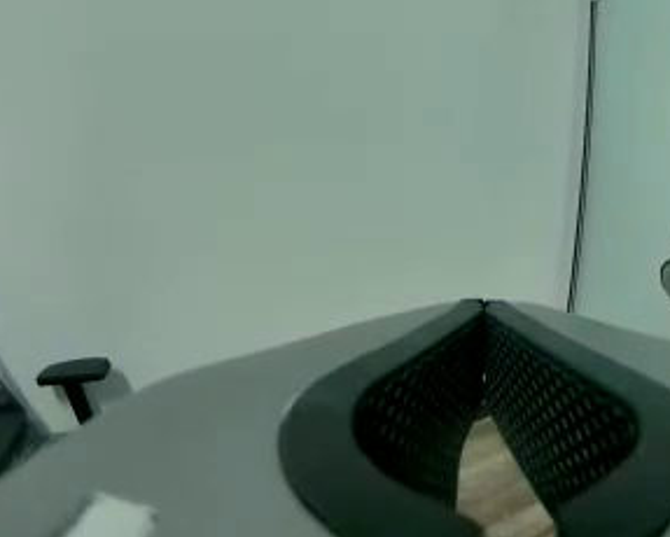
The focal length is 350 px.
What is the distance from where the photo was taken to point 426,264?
1.049m

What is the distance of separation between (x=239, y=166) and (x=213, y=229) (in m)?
0.161

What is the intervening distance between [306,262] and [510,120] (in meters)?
0.755

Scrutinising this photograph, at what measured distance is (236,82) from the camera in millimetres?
802

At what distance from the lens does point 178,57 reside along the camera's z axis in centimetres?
75.5

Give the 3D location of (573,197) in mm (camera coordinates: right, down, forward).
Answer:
(712, -181, 899)

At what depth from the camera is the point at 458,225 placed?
103.1 cm

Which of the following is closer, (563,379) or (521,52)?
(563,379)

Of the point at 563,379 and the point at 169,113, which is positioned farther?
the point at 169,113

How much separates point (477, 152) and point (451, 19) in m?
0.428

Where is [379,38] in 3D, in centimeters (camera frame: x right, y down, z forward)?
(8.1, -60.4, 81.8)

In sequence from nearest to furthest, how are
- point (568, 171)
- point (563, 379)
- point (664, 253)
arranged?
point (563, 379) < point (664, 253) < point (568, 171)

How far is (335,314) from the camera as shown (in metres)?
1.041

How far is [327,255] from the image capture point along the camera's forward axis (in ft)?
3.228

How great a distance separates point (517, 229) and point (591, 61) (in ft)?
2.033

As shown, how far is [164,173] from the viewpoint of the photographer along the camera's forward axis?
835 millimetres

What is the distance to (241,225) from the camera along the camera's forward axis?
0.913 metres

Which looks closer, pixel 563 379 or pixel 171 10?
pixel 563 379

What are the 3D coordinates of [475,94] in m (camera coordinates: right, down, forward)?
(0.399, -0.513, 0.910)

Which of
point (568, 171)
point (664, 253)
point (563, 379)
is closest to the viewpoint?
point (563, 379)

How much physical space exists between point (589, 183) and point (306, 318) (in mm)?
907

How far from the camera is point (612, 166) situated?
760 millimetres

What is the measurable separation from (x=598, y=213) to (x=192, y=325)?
1.144m
